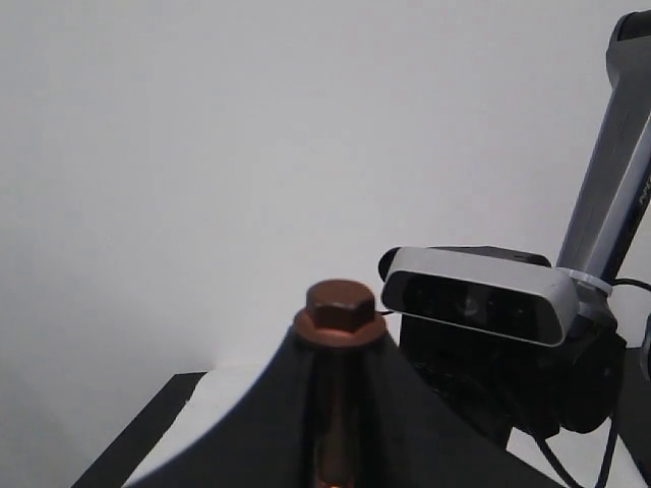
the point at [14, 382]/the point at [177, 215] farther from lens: The point at [14, 382].
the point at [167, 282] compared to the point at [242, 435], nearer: The point at [242, 435].
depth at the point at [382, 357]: 9.8 centimetres.
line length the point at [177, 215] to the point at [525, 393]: 62.0 centimetres.
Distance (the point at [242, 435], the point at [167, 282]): 79.4 centimetres.
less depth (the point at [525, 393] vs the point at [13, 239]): The point at [525, 393].
